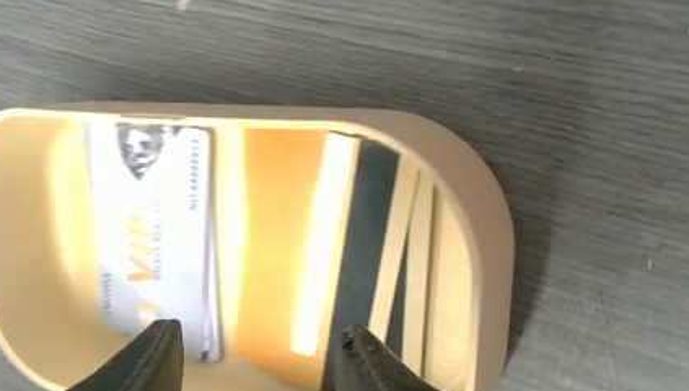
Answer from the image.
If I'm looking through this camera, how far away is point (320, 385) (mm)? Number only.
224
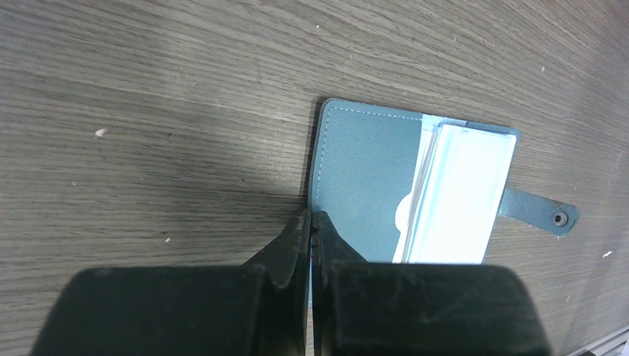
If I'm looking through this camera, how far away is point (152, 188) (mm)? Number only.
116
